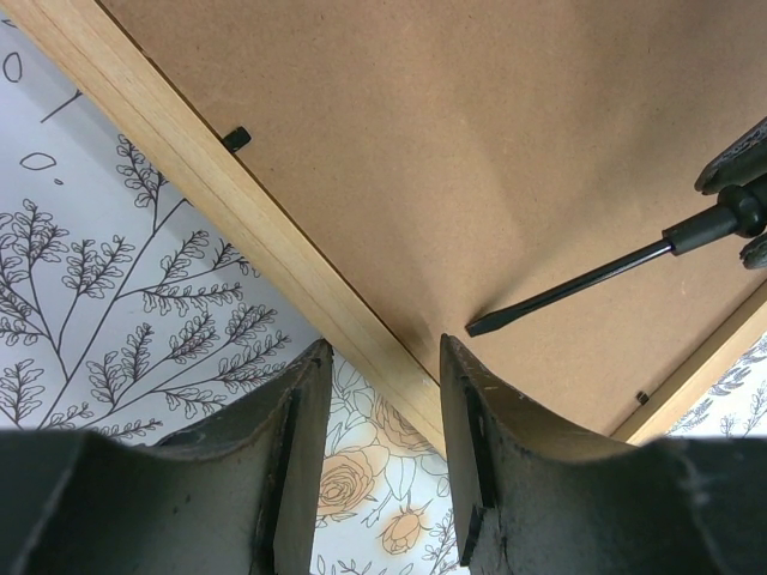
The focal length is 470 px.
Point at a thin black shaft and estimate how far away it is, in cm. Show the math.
Position in the image: (491, 322)
Edge pixels: (467, 332), (670, 245)
Apparent size = sqrt((670 - 467)**2 + (332 - 245)**2) = 221 px
Physical size ~ 6.7 cm
Distance = focal length * physical size / apparent size = 470 * 6.7 / 221 = 14.2 cm
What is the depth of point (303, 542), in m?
0.097
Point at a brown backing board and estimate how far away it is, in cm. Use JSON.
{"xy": [470, 152], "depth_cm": 14.3}
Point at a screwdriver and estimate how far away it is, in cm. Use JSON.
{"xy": [738, 212], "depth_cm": 12.9}
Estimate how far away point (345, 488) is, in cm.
17.1
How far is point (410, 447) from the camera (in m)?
0.176
